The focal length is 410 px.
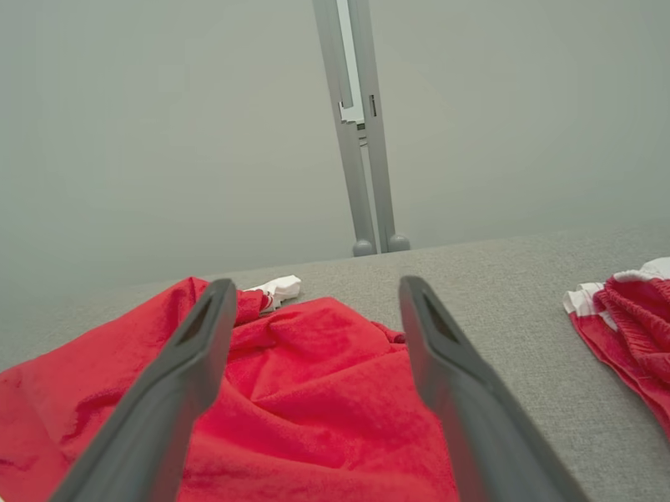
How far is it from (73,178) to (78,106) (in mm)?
149

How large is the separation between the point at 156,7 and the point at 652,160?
2.752 ft

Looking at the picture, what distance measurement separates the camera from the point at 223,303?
0.094 m

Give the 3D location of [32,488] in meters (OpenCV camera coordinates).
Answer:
(-0.207, 0.163, 0.258)

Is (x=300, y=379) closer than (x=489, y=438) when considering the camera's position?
No

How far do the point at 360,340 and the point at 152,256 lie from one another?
690 mm

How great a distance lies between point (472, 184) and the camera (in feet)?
2.442

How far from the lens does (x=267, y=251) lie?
2.738 feet

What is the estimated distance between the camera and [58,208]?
81.4cm

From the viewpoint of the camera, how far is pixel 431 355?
8.5 centimetres

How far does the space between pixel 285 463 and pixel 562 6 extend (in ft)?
2.296

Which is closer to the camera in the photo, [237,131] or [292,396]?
[292,396]

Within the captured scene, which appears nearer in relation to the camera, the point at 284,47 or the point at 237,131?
the point at 284,47

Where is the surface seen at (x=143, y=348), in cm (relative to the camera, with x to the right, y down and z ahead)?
(-14.5, 7.4, 30.1)

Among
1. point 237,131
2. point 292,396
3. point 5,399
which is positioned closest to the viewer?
point 292,396

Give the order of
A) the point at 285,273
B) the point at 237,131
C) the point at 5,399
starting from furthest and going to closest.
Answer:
the point at 237,131, the point at 285,273, the point at 5,399

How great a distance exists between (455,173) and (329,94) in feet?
0.845

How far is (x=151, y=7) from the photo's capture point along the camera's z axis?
0.642 m

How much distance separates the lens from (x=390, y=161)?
741 millimetres

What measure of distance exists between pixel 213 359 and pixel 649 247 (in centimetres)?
47.2

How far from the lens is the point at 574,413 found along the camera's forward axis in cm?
25.6

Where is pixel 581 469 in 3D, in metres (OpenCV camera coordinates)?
(0.133, 0.117, 0.226)

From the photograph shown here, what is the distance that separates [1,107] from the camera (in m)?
0.722
